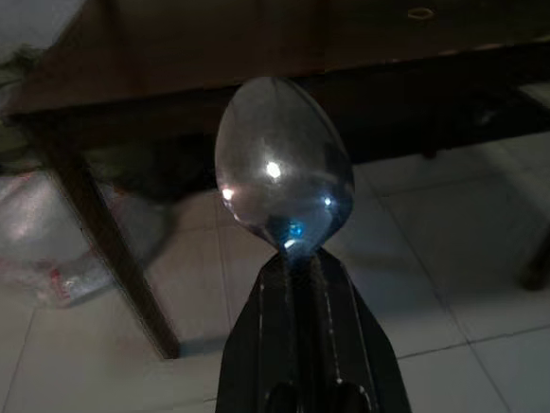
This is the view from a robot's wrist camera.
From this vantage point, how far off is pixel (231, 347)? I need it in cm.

Its depth is about 7.7 cm.

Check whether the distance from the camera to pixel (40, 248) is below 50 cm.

no

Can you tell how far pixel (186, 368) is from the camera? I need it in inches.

Approximately 35.6 in.

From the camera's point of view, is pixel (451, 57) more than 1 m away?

no

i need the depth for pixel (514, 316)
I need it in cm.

Maybe 93.5 cm.

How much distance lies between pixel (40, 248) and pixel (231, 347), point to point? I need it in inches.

Straight line: 40.7 in.

